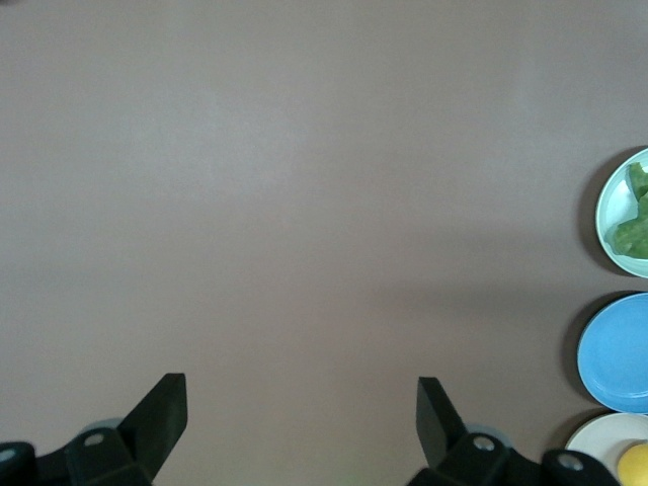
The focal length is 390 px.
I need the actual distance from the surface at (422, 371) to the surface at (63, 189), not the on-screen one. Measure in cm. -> Best guess: 64.7 centimetres.
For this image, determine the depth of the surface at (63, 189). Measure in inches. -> Maybe 24.4 inches.
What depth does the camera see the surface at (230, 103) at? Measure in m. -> Looks like 0.588 metres.
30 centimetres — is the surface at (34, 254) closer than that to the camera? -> No
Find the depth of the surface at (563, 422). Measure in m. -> Around 0.644 metres.
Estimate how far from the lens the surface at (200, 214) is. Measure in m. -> Roughly 0.616 metres.
